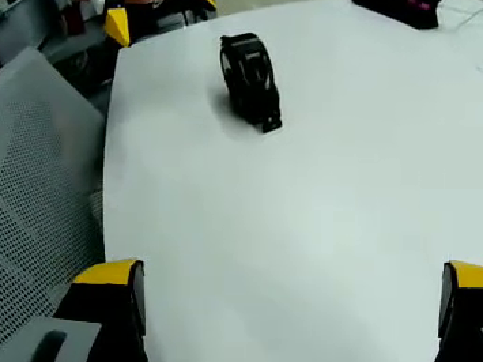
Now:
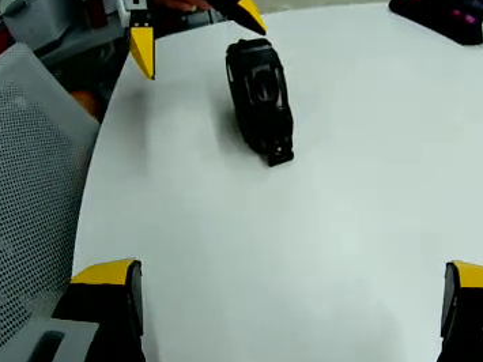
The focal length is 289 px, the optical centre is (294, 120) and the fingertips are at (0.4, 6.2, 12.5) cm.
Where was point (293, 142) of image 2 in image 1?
[281, 113]
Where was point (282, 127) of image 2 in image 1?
[271, 102]
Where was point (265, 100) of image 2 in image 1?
[258, 80]
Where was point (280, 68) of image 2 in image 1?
[267, 55]
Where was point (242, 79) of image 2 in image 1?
[237, 64]
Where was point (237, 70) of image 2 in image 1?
[232, 57]
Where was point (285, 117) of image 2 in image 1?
[272, 94]
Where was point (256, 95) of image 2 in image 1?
[250, 76]
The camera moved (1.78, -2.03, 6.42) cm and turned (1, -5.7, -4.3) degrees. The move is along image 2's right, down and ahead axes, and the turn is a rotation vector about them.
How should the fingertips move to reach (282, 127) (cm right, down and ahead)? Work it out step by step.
Match in image 1: (271, 102)
Lens distortion: small
With the camera's turn undone = (271, 102) rotated by (-1, 5.7, 4.3) degrees = (301, 107)
Disparity in y = 107 - 127 = -20 px
Pixels from centre = 107 - 120 = -13 px
Depth = (focal length · move down - pixels from centre · move ahead) / disparity = (289 · (-2.03) - (-13) · 6.42) / (-20) = (-586.67 - (-83.46)) / (-20) = -503.21 / (-20) = 25.2 cm
Right of the camera = (x - centre x) · depth / focal length = (282 - 294) · 25.2 / 289 = -1.0 cm
Down from the camera = (y - centre y) · depth / focal length = (127 - 120) · 25.2 / 289 = 0.6 cm
From the fingertips = (right, down, depth) - fingertips = (-1.0, 0.6, 25.2) - (0.4, 6.2, 12.5) = (-1.4, -5.6, 12.7) cm
If I closed now, would that point be between the fingertips? no
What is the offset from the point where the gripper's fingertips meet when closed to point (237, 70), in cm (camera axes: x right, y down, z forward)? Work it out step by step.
Match in image 1: (232, 57)
Lens distortion: small
With the camera's turn undone = (232, 57) rotated by (-1, 5.7, 4.3) degrees = (266, 60)
Disparity in x = 266 - 237 = 29 px
Pixels from centre = 266 - 294 = -28 px
Depth = (focal length · move right - pixels from centre · move ahead) / disparity = (289 · 1.78 - (-28) · 6.42) / 29 = (514.42 - (-179.76)) / 29 = 694.18 / 29 = 23.9 cm
Right of the camera ≈ -4.8 cm
Down from the camera ≈ -4.3 cm
From the fingertips = (right, down, depth) - fingertips = (-4.8, -4.3, 23.9) - (0.4, 6.2, 12.5) = (-5.2, -10.5, 11.4) cm
If I closed now, would that point be between the fingertips? no
